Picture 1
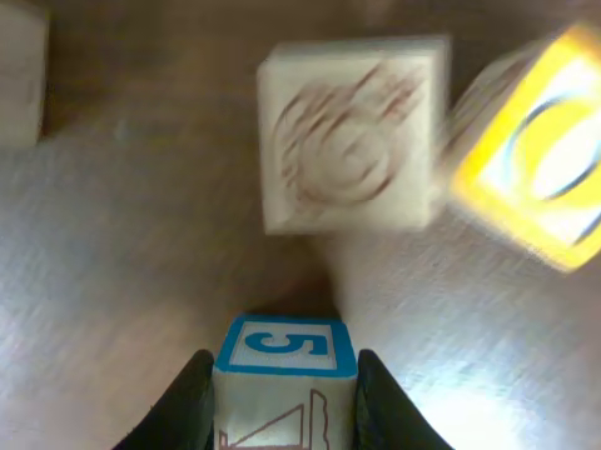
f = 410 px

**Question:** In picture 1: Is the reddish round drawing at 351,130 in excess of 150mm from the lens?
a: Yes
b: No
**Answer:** b

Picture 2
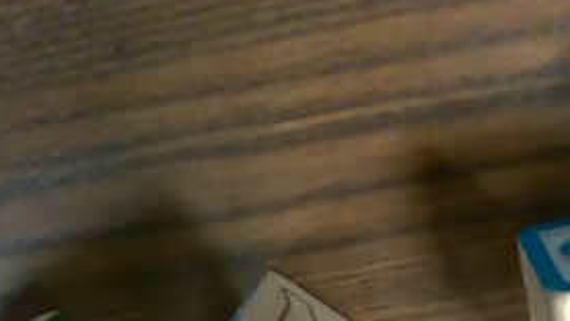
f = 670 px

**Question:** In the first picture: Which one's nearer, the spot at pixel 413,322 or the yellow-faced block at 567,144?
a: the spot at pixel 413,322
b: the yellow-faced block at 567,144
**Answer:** b

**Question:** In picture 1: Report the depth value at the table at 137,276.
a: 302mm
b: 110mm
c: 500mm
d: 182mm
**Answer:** b

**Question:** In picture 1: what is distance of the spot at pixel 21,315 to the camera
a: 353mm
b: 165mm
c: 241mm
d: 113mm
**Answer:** d

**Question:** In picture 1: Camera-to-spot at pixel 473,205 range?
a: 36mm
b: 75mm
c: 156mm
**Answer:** b

